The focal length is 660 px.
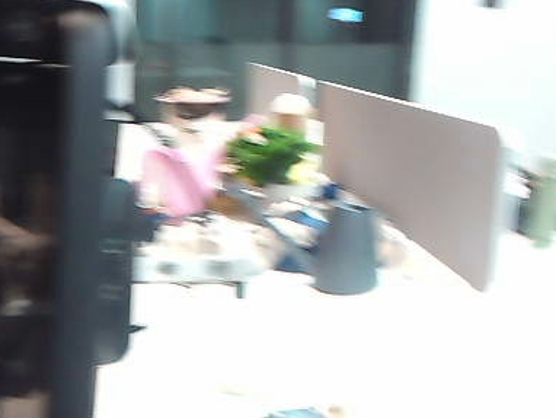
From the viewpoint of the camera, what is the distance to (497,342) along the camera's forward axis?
3.740 ft

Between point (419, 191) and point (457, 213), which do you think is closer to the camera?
point (457, 213)

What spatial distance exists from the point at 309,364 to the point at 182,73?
14.428 feet

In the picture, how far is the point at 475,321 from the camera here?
4.012 ft

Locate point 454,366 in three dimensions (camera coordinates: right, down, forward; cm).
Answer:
(27.0, 24.0, 105.6)

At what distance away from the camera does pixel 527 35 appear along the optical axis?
11.916 ft

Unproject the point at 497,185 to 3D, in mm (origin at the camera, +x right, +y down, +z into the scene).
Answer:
(394, -43, 1226)

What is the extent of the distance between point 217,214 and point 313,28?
4073 millimetres

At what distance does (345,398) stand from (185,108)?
5.774ft

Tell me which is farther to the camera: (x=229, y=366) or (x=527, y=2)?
(x=527, y=2)

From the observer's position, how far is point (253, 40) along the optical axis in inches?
209.77

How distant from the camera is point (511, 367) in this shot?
1063mm

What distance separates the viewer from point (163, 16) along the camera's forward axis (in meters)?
5.159

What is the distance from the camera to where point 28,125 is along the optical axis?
8.77 inches

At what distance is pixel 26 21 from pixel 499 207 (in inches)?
44.49

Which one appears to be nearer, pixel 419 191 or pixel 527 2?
pixel 419 191

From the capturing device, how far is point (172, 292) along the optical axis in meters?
1.311

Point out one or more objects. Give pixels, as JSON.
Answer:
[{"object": "dark upright bar", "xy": [74, 258]}]
